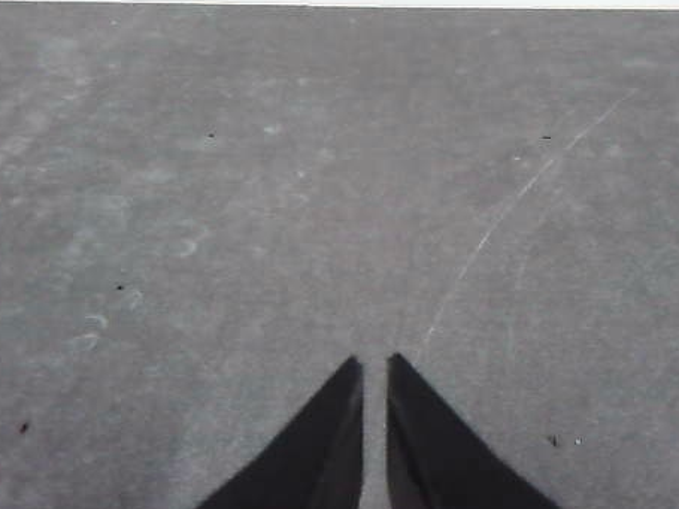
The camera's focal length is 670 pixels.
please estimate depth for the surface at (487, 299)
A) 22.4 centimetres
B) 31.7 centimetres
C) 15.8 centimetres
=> B) 31.7 centimetres
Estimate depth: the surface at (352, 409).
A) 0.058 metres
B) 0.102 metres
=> B) 0.102 metres
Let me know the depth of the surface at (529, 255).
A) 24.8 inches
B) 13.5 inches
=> B) 13.5 inches
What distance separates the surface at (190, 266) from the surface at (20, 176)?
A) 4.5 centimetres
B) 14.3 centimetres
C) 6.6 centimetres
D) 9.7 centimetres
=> B) 14.3 centimetres
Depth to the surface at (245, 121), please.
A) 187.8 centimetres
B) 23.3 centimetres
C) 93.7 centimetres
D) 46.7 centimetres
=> D) 46.7 centimetres
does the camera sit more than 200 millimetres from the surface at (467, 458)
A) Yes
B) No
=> B) No
